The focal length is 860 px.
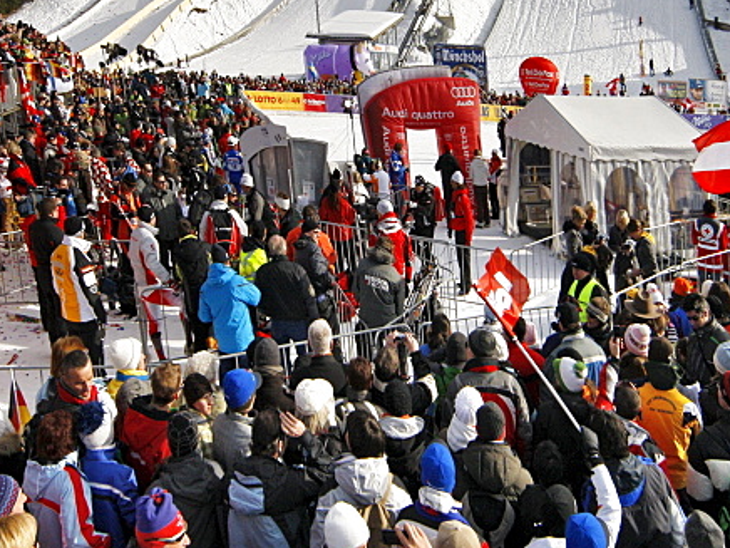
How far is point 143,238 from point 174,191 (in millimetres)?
4203

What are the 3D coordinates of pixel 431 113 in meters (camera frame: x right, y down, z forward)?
(1.21, -2.95, 15.51)

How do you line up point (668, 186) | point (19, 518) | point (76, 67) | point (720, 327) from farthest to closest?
point (76, 67), point (668, 186), point (720, 327), point (19, 518)

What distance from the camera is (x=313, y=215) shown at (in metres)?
12.0

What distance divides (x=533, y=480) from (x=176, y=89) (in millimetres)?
24646

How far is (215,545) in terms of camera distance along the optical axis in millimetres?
3763

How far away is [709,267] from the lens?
36.7 feet

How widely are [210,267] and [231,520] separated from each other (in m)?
4.38

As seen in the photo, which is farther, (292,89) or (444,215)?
(292,89)

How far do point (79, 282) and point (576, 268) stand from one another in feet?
16.2

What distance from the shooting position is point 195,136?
18.2 meters

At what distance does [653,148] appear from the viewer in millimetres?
12313

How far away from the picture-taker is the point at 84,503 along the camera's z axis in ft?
11.4

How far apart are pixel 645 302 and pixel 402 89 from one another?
1038 cm

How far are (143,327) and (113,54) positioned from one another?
33965 mm

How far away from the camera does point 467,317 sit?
1014cm

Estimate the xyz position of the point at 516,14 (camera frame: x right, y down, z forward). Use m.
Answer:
(7.29, -12.50, 40.52)

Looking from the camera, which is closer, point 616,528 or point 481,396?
point 616,528

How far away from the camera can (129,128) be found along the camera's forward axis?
18676 mm

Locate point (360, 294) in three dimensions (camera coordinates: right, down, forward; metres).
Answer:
(-0.04, 0.18, 8.22)

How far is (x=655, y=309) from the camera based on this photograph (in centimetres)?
597

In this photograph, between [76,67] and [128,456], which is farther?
[76,67]

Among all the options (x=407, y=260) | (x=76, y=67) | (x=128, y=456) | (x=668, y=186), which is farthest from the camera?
(x=76, y=67)
